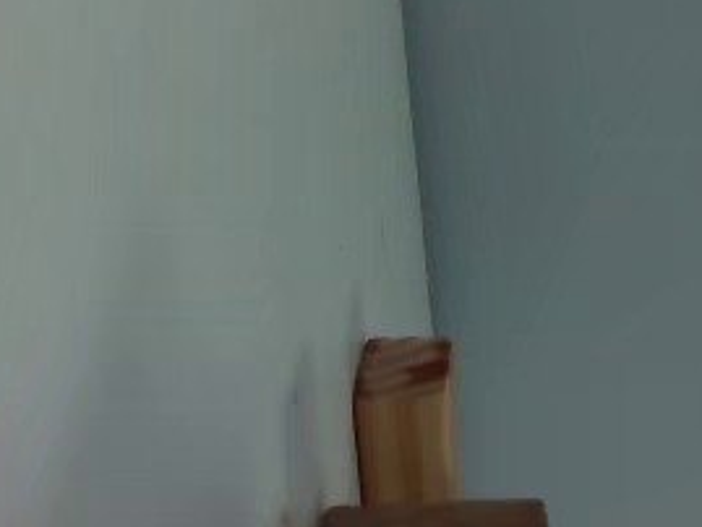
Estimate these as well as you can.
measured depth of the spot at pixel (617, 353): 51.8cm
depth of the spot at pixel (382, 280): 34.2cm
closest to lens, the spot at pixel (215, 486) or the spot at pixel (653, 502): the spot at pixel (215, 486)
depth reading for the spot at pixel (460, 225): 50.8cm
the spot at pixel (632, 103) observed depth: 48.5cm
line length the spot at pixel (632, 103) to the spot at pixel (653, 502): 13.7cm
